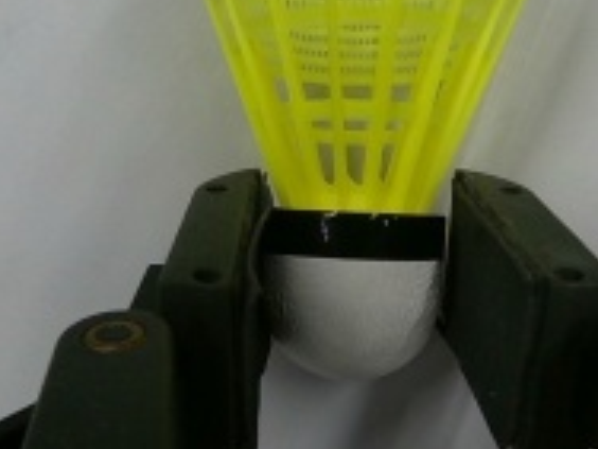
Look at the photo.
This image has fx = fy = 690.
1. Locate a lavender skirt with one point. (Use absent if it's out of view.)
absent
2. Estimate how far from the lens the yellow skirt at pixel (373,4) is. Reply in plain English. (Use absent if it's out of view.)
Maybe 7.5 cm.
